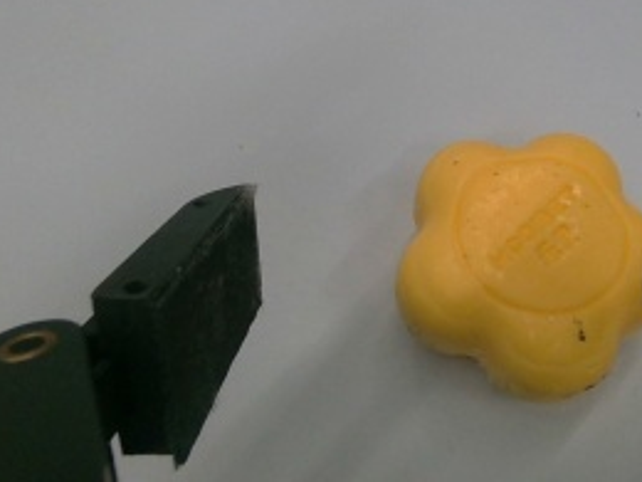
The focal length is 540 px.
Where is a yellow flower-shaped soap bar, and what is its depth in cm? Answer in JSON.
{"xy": [522, 260], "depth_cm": 11.5}
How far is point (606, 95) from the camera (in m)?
0.180
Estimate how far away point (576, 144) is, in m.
0.129
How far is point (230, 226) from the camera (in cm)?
8.4
